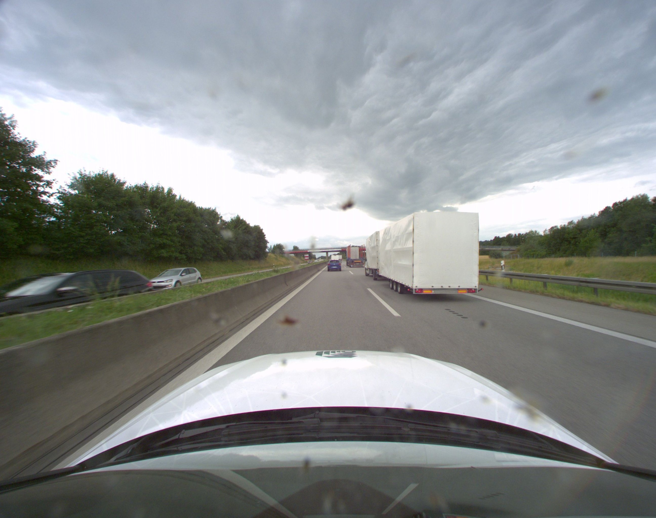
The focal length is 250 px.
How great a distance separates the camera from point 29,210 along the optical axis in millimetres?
16830

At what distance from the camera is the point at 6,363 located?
1943mm

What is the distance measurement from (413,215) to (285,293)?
634cm

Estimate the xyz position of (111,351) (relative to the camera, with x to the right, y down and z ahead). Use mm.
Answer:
(-2538, 1068, 2817)

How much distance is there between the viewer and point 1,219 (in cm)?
1513

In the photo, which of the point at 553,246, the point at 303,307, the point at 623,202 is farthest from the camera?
the point at 553,246

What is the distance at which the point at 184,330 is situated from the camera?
411 cm

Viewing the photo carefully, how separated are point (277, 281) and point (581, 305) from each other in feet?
33.9

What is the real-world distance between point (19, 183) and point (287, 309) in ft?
71.3

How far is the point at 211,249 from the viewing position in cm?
4347

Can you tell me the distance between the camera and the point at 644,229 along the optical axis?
5101 cm

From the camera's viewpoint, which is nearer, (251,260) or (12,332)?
(12,332)

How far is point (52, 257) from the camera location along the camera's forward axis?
2038 cm

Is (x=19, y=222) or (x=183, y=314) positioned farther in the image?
(x=19, y=222)

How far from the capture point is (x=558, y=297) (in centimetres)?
883

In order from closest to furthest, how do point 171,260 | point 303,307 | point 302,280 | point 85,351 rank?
point 85,351 → point 303,307 → point 302,280 → point 171,260

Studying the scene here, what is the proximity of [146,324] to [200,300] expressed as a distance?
1372mm

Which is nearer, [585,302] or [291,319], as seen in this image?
[291,319]

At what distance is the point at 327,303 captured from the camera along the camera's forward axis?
28.4 feet

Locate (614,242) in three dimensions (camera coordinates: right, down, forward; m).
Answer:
(62.94, -3.23, 54.75)

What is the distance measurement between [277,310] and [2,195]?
69.9 ft

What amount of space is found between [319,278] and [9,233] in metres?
19.6

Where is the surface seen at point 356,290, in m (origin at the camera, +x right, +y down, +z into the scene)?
(1.16, 1.56, 11.71)
